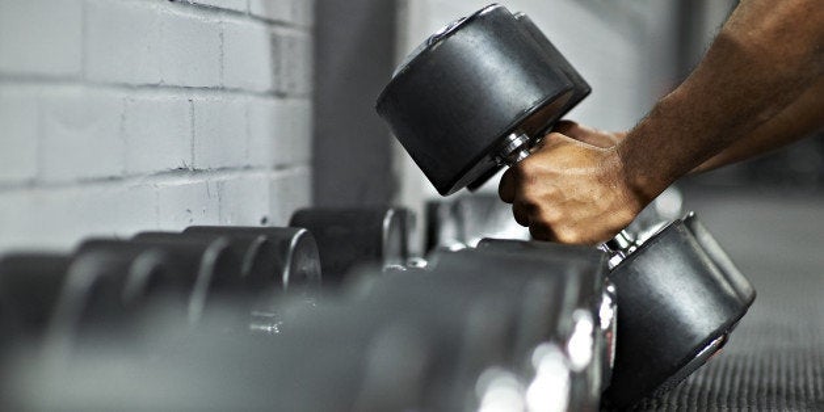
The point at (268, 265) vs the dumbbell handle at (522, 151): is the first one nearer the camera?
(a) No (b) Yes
b

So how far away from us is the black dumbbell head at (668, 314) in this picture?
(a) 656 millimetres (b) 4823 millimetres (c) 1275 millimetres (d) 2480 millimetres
c

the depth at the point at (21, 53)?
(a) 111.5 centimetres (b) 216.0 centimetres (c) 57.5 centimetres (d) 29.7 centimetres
a

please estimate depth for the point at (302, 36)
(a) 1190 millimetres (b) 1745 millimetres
b

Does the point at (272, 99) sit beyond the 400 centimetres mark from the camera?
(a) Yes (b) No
b

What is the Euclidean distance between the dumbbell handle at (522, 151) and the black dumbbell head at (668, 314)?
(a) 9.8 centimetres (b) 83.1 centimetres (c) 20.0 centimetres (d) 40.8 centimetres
c

